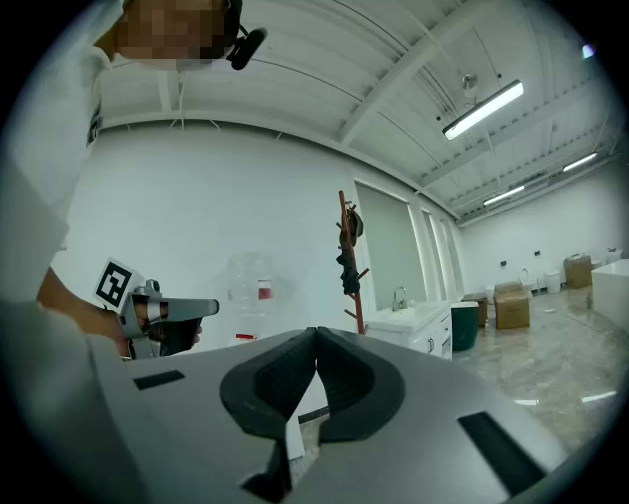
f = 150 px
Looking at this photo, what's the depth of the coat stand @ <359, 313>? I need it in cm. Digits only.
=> 77.4
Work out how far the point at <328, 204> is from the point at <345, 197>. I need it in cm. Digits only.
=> 27.2
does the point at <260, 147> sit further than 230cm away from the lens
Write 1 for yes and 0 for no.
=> 0
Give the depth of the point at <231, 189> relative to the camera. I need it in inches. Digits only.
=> 41.9
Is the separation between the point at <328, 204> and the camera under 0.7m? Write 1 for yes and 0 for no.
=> 0
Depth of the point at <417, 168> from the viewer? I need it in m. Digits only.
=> 2.081
